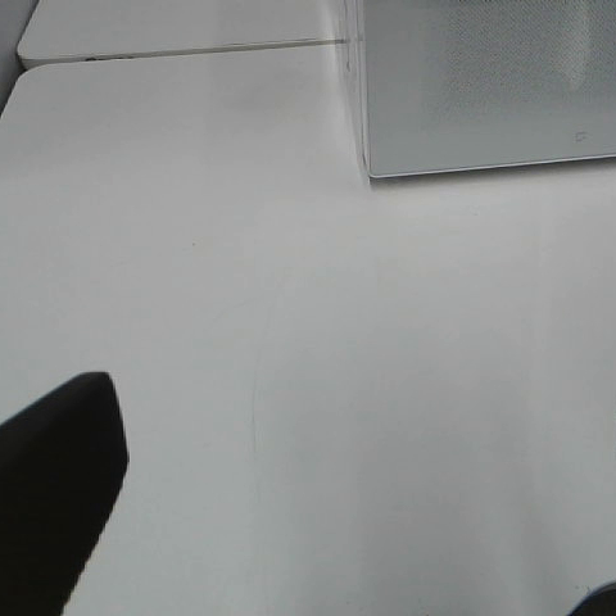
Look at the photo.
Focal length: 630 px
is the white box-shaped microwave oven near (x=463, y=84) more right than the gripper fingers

Yep.

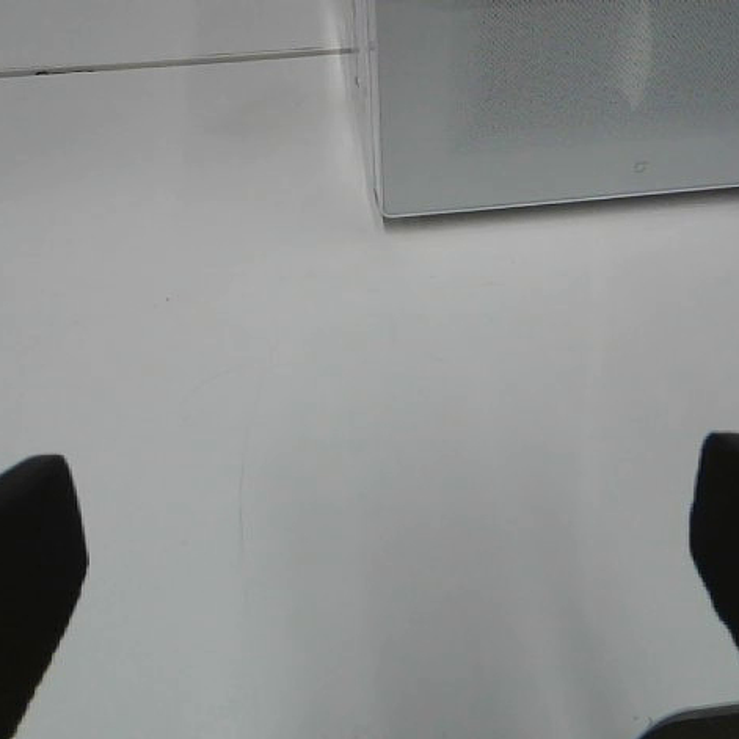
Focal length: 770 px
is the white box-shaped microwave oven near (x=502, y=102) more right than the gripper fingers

Yep.

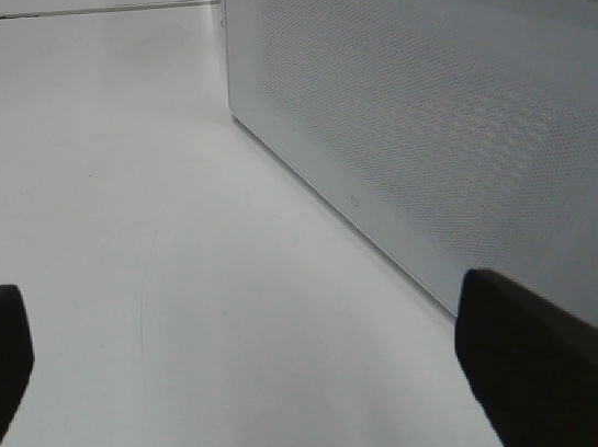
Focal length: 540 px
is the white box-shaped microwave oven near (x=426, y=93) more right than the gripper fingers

Yep.

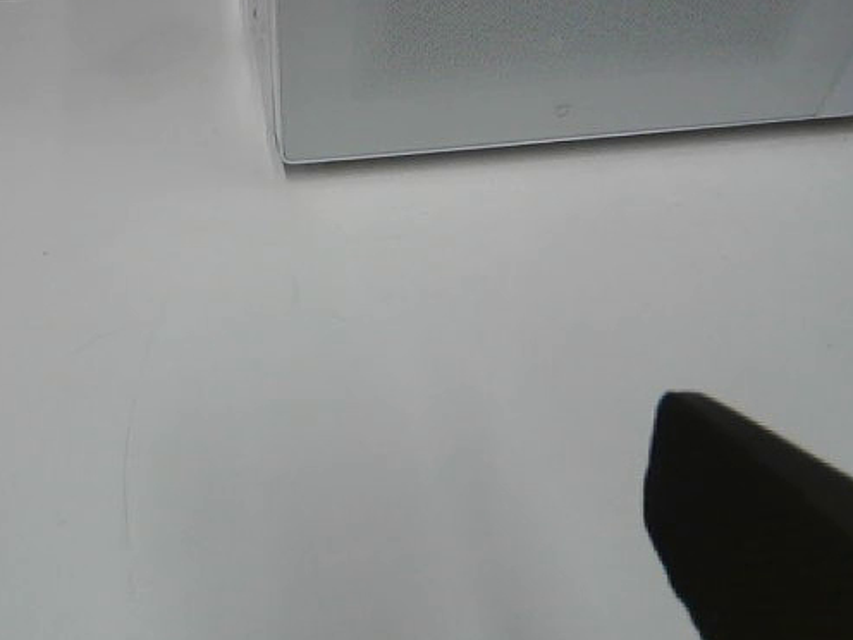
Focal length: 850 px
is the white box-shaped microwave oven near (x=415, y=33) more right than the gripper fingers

Yep.

